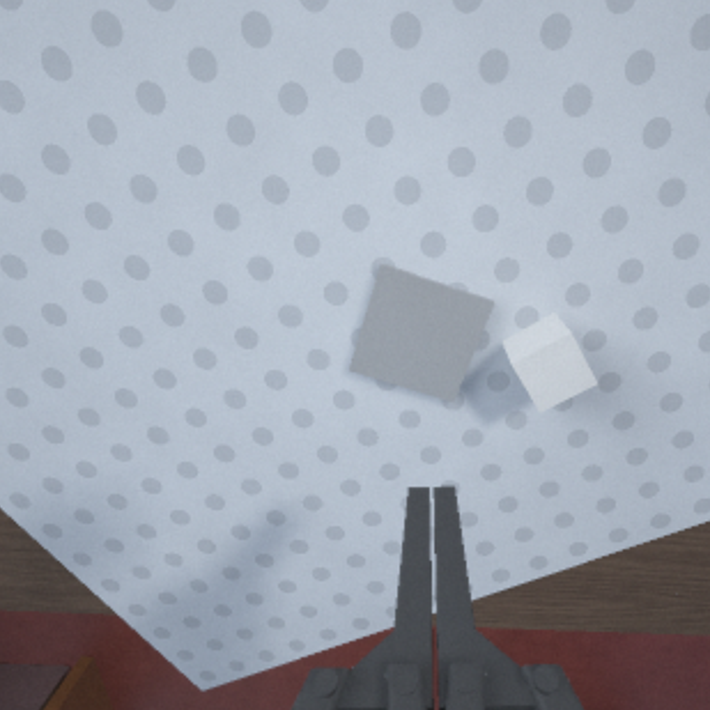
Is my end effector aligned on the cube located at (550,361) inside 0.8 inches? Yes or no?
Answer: no
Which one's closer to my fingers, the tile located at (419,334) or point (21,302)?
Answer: the tile located at (419,334)
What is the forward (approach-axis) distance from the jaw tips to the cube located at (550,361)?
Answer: Roughly 2.8 inches ahead of the tips.
